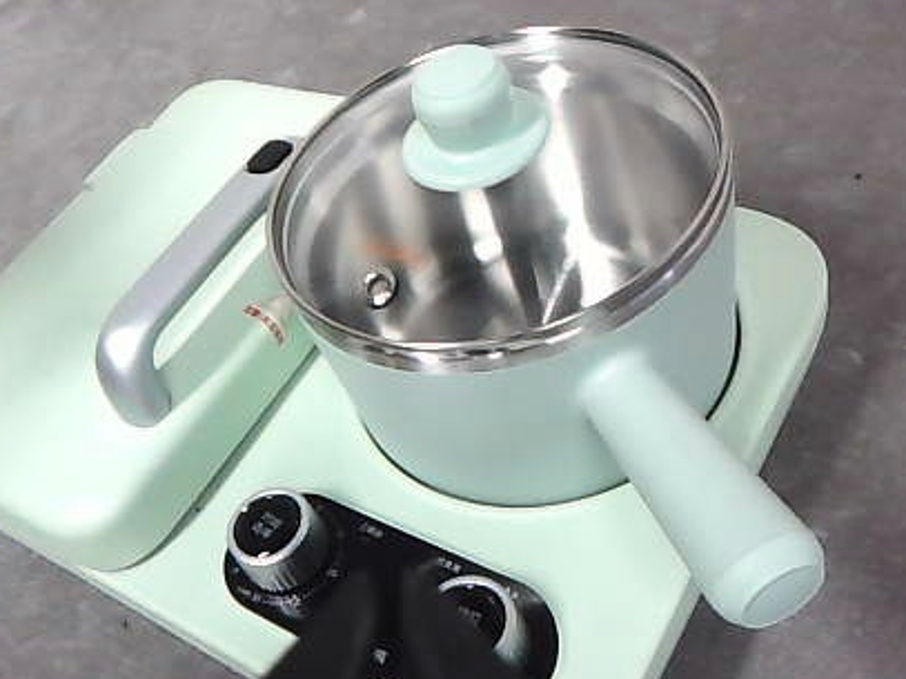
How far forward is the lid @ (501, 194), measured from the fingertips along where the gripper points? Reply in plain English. About 8.4 inches, forward only.
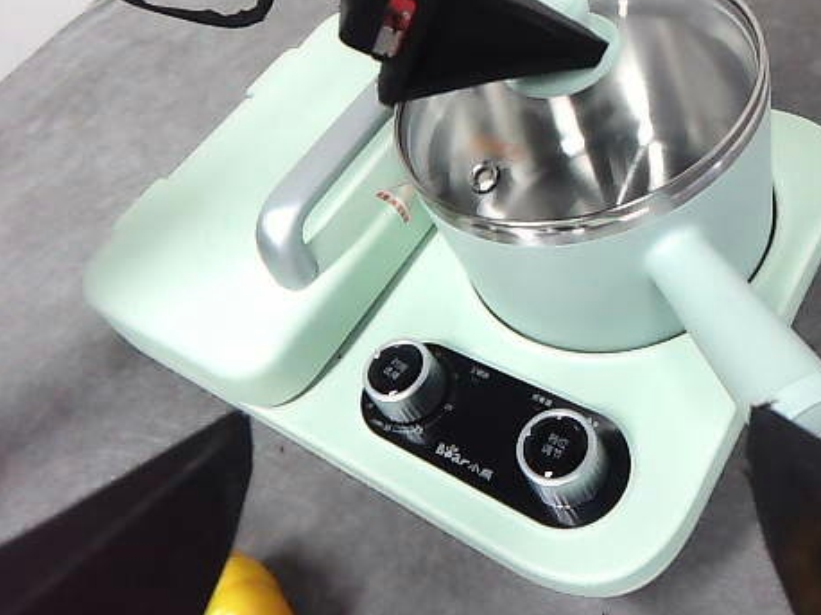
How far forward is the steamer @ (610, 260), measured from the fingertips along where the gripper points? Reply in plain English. About 6.9 inches, forward only.
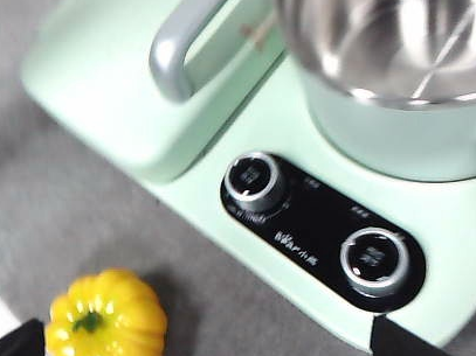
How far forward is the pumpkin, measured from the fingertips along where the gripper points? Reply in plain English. About 7.1 inches, forward only.
